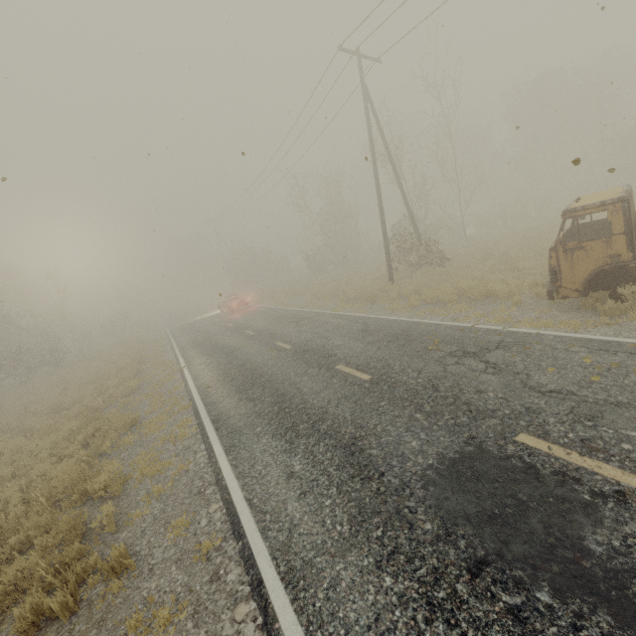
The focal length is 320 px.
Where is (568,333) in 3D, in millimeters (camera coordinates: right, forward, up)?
(5468, 6930, -336)

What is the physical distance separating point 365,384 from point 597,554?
475cm

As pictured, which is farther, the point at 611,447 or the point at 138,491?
the point at 138,491

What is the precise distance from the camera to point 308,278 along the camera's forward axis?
3472 cm

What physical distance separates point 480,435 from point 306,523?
2.79 metres

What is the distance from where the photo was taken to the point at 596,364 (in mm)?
5520

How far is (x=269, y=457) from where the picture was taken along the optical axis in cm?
596

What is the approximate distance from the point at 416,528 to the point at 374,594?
837mm

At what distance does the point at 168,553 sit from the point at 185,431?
3.75 m

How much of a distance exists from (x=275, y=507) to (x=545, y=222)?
24.3 meters

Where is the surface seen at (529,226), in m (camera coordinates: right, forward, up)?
(14.47, 21.80, 6.30)

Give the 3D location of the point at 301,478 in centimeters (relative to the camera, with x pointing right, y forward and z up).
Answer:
(-27, 514, -259)

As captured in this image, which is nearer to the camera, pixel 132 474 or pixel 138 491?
pixel 138 491

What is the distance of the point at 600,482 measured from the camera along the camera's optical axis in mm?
3484

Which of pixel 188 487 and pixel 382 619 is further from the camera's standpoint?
pixel 188 487

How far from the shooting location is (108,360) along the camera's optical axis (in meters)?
23.2

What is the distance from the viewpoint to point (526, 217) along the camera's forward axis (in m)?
26.4

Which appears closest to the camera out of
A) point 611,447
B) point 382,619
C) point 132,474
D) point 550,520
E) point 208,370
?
point 382,619

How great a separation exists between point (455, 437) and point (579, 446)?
1475mm

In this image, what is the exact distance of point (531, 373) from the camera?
19.1 feet

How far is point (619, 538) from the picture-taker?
2947 mm

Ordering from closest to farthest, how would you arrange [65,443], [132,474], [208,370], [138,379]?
[132,474] < [65,443] < [208,370] < [138,379]
